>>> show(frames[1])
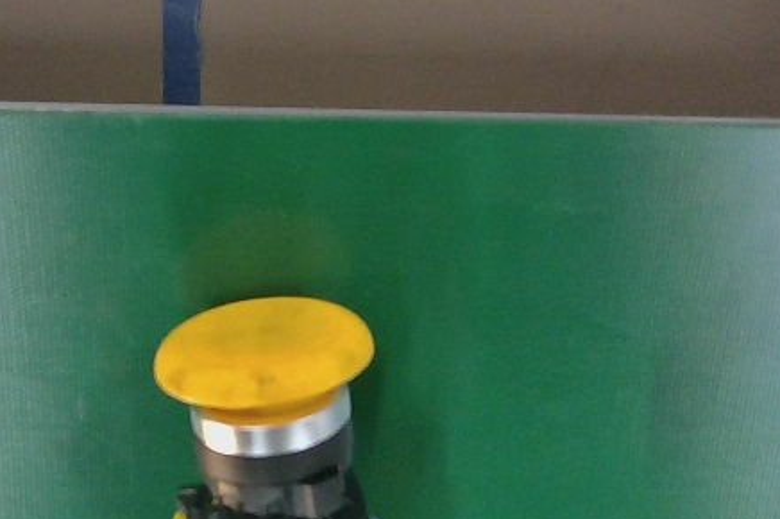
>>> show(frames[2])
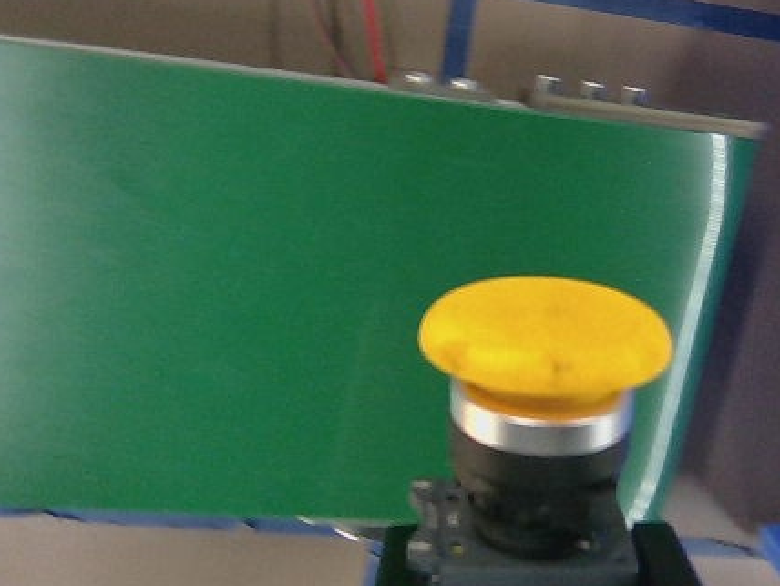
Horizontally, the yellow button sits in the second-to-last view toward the left.
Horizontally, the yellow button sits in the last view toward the right.
